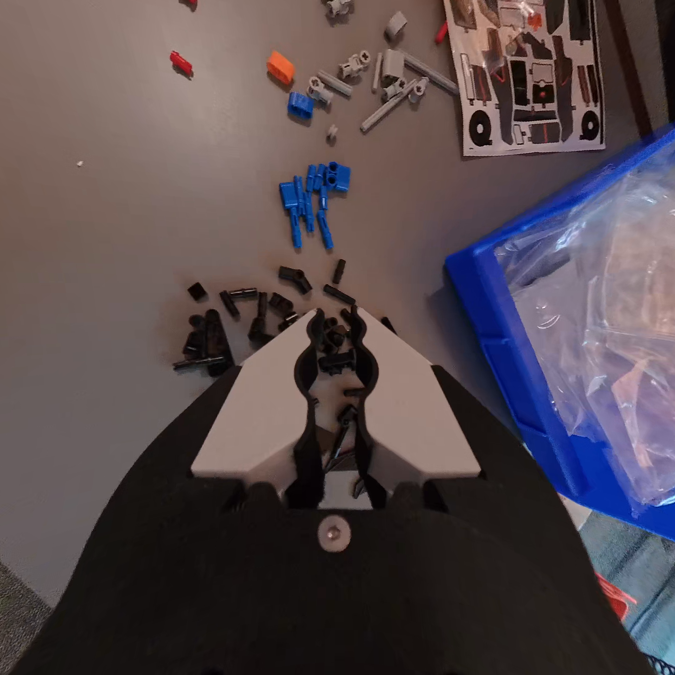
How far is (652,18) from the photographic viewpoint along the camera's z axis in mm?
269

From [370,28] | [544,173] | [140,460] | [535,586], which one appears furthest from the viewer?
[544,173]

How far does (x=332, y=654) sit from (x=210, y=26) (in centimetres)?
26.2

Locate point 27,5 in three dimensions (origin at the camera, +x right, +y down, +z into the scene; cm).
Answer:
(-15.1, -16.1, 13.8)

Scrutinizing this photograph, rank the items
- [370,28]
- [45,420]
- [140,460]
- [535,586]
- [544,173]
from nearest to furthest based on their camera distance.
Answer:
[535,586] → [140,460] → [45,420] → [370,28] → [544,173]

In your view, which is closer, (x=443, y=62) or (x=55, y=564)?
(x=55, y=564)

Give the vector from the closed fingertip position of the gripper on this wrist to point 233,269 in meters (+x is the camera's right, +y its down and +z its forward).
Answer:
(-0.064, -0.027, 0.022)

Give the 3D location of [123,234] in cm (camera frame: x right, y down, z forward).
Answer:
(-11.8, -5.7, 15.6)

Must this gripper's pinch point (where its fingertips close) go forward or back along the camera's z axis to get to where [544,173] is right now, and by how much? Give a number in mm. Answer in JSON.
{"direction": "forward", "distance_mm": 90}

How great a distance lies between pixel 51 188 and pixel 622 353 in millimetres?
333

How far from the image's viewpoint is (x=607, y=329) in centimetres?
17.4

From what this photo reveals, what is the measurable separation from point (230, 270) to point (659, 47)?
459mm

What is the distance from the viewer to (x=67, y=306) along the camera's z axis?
0.151m

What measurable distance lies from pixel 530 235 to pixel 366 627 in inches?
8.01

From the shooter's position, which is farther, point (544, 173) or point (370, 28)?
point (544, 173)

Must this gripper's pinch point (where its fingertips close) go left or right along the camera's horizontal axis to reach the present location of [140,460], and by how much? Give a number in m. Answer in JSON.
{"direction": "left", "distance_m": 0.046}

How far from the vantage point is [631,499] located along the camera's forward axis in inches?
7.00

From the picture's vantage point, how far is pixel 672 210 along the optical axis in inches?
6.76

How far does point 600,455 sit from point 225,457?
27.1 centimetres

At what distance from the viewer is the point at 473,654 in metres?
0.038

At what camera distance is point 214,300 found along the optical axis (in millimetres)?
172

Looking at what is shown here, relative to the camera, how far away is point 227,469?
0.063 m

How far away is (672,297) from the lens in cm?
17.1

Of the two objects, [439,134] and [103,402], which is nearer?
[103,402]

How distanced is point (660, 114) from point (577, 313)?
0.938ft

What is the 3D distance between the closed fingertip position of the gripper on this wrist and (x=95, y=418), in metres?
0.148

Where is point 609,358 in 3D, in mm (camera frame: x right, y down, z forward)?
(167, 13, 175)
